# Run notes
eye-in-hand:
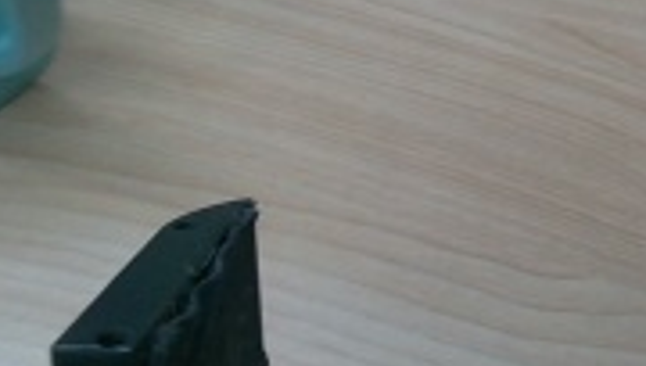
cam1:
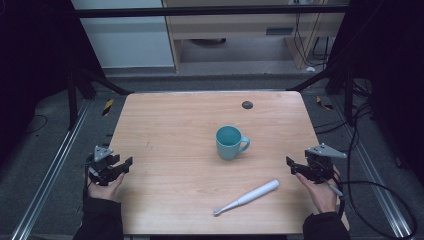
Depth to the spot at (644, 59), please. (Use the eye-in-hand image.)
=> 24.2 centimetres
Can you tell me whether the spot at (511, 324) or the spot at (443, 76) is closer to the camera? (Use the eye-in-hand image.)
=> the spot at (511, 324)
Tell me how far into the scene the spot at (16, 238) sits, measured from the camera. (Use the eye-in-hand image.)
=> 22.9 centimetres
